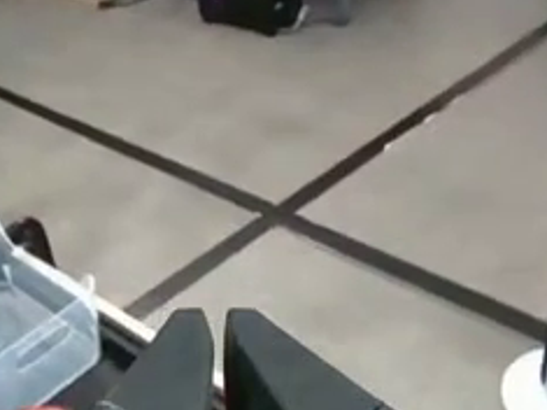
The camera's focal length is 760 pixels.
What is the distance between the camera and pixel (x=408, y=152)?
101.1 in

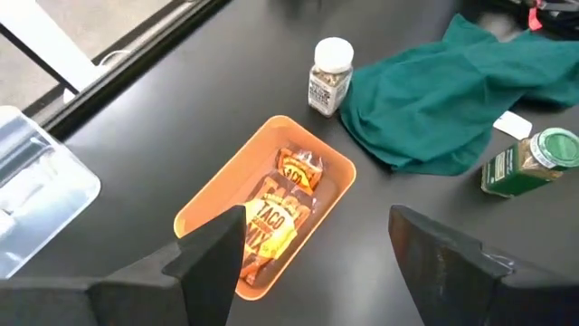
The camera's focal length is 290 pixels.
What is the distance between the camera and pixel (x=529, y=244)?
14.3 in

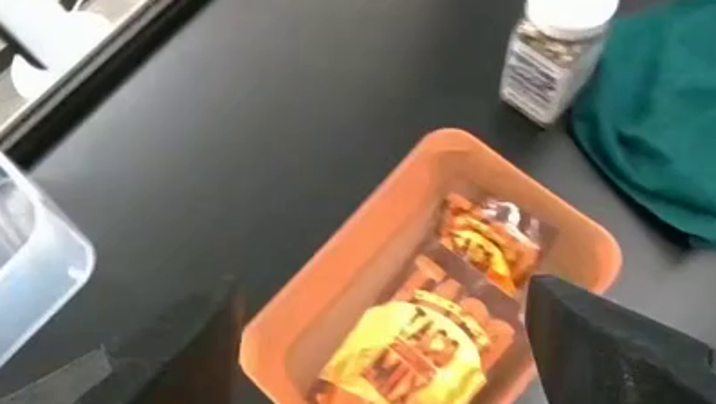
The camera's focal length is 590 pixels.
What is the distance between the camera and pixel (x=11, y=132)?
17.7 in

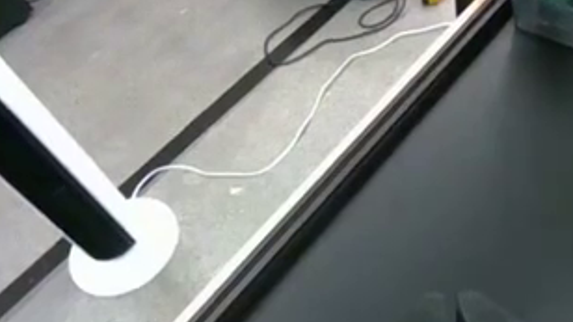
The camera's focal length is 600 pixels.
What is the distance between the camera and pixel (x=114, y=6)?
99.6 in

